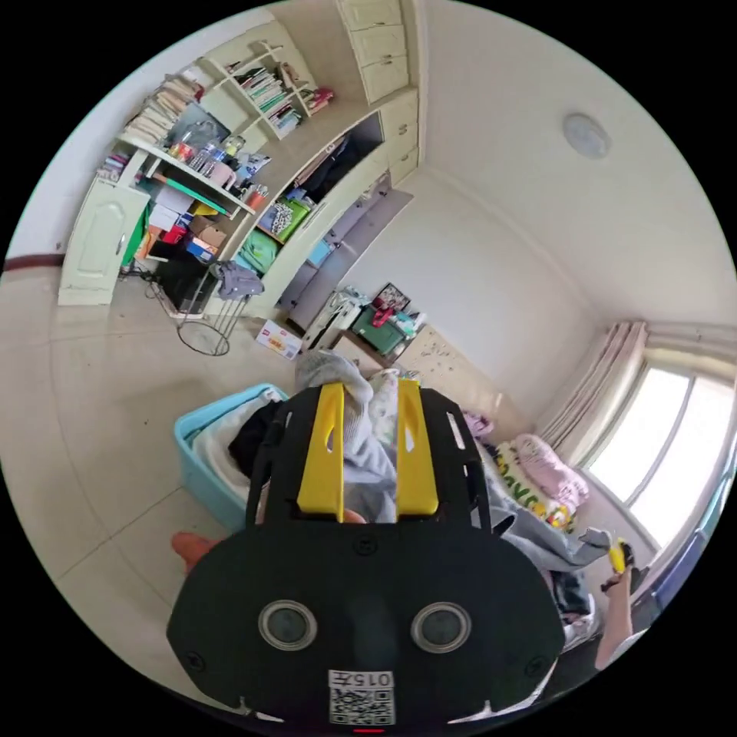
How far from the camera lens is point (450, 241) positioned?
2.043 m

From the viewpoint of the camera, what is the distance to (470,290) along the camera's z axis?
7.024ft

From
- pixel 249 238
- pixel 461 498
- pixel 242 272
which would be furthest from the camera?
pixel 249 238

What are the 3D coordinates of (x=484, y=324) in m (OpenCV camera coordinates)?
(1.271, -0.573, 2.201)

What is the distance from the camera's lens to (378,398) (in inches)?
45.73

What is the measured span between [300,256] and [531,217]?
9.243 feet

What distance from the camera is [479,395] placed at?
2.293 meters

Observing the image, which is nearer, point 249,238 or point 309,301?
point 249,238

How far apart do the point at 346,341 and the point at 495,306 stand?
171.2cm

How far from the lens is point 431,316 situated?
227.7cm

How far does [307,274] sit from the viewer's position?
236.4 centimetres

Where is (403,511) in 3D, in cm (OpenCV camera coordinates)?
(1.0, 4.3, 6.0)

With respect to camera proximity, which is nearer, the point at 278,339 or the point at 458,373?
the point at 278,339

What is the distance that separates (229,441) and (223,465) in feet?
0.322

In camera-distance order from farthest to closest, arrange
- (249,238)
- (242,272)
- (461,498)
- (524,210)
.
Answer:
(524,210)
(249,238)
(242,272)
(461,498)

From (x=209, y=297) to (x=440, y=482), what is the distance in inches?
75.06

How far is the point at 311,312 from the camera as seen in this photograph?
242.2 centimetres

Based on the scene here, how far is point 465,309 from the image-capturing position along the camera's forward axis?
220.1 centimetres

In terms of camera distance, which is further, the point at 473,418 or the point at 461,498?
the point at 473,418

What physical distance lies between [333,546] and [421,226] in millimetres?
2698

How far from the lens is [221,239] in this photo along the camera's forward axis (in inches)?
44.99

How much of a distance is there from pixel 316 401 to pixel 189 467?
0.627 m

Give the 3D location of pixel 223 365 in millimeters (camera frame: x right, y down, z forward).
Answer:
(-940, -59, 1179)
